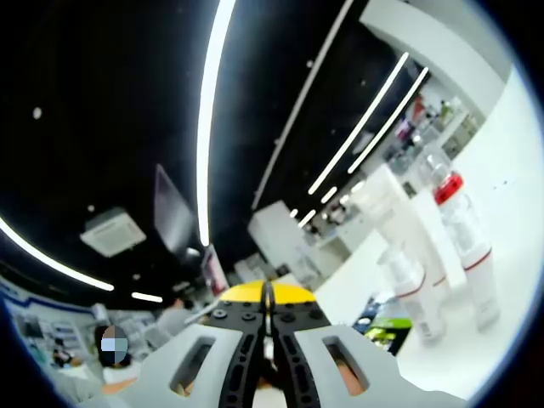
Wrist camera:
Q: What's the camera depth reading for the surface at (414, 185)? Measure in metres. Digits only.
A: 1.6
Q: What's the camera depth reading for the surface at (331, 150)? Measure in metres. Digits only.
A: 4.4
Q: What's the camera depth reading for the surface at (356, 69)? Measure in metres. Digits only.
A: 2.4
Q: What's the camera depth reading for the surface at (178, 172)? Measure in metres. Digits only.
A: 2.6
